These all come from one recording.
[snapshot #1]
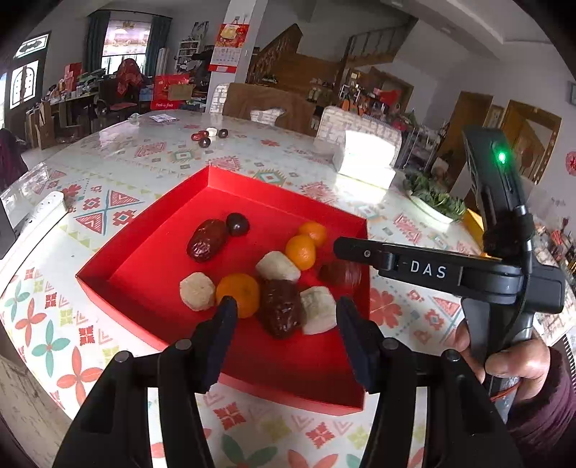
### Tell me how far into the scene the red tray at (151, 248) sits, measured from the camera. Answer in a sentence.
I'd estimate 8in.

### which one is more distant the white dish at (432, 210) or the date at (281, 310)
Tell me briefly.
Looks like the white dish.

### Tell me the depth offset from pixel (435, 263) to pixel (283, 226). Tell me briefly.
7in behind.

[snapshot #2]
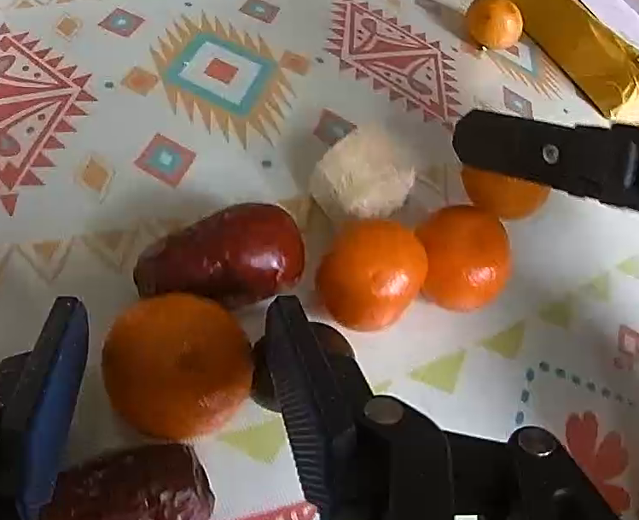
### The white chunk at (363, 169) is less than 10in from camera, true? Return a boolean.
true

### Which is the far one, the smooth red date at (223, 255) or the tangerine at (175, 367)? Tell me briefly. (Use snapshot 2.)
The smooth red date.

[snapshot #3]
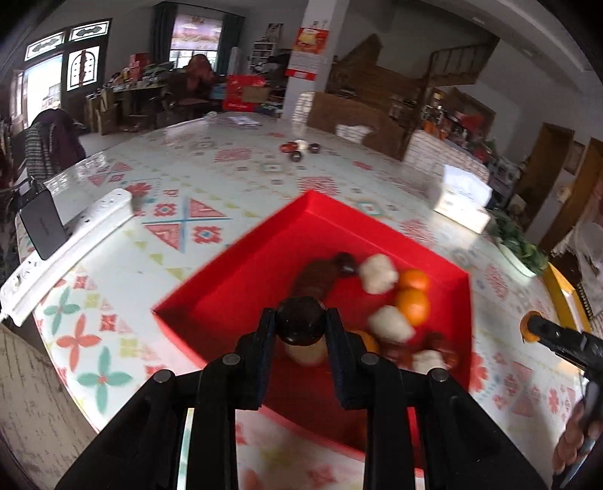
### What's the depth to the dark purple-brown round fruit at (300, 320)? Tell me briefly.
Approximately 4in.

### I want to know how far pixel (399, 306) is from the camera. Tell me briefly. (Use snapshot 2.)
Estimated at 6in.

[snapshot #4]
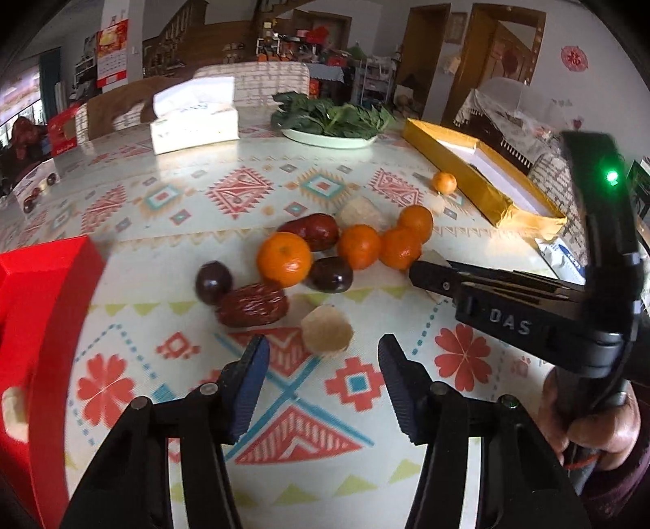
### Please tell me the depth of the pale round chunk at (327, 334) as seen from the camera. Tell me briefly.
Somewhere near 5in.

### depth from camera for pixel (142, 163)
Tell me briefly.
About 11in from the camera.

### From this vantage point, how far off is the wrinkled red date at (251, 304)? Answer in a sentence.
I'd estimate 5in.

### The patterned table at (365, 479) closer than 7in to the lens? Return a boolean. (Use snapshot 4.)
true

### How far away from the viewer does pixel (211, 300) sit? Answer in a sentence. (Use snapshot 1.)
Its depth is about 6in.

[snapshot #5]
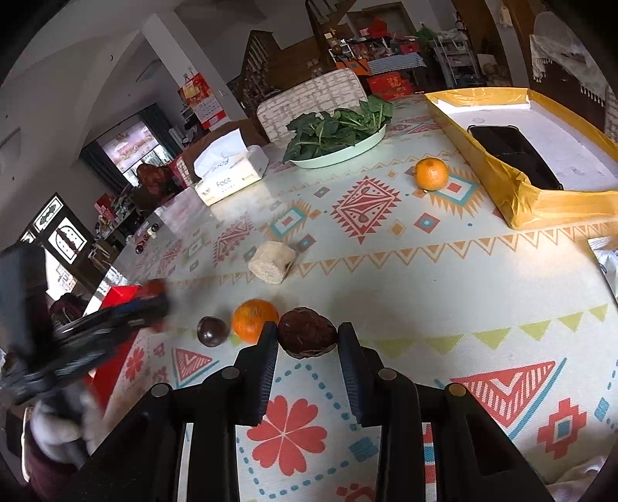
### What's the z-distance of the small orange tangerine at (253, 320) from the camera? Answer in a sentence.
It's roughly 6in from the lens.

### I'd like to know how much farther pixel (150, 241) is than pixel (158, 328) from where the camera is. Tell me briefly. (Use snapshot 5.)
Just about 13in.

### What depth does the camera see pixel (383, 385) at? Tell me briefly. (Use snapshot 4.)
Close to 5in.

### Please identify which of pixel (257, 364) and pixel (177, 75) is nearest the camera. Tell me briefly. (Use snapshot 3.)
Going with pixel (257, 364).

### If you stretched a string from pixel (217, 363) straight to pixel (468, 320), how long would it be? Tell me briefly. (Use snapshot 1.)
Best guess: 6in.

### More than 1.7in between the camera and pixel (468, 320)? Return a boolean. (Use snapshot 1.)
true

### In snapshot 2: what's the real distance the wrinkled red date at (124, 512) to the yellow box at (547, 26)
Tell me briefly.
approx 13in

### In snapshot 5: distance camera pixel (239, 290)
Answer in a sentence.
It's 9in away.

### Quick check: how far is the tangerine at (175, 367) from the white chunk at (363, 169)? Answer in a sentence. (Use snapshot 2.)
It's about 3in.

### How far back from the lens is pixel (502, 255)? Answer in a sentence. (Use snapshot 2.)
The depth is 6in.

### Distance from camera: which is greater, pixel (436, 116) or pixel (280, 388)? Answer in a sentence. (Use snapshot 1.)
It's pixel (436, 116).

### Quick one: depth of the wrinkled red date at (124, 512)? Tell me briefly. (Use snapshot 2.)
4in or so.

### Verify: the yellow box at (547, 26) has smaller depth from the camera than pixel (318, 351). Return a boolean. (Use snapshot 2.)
false

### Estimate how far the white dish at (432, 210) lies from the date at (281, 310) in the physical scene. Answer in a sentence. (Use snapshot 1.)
The distance is about 19in.

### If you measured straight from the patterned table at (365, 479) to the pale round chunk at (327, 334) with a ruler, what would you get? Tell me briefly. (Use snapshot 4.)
Around 3in, point to point.

